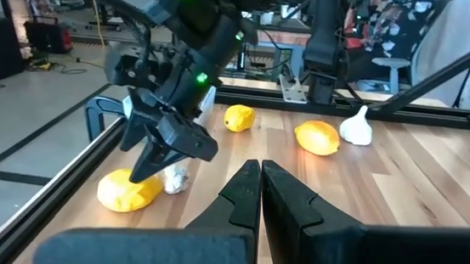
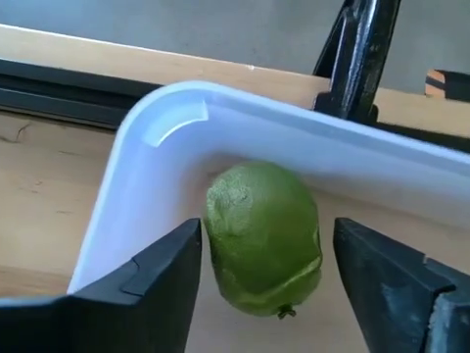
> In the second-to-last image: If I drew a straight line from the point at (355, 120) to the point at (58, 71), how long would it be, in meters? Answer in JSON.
{"result_m": 3.58}
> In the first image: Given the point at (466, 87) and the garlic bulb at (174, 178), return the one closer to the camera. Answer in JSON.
{"result": "garlic bulb at (174, 178)"}
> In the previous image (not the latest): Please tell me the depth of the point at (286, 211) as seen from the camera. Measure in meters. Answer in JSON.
{"result_m": 0.07}
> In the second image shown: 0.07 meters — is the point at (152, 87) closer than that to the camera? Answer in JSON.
{"result": false}
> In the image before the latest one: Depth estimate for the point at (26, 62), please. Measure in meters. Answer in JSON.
{"result_m": 3.25}
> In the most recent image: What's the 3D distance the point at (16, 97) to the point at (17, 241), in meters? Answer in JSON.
{"result_m": 0.06}
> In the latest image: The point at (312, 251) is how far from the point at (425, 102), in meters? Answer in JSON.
{"result_m": 0.09}
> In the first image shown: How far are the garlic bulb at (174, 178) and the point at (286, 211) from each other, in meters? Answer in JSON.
{"result_m": 0.29}
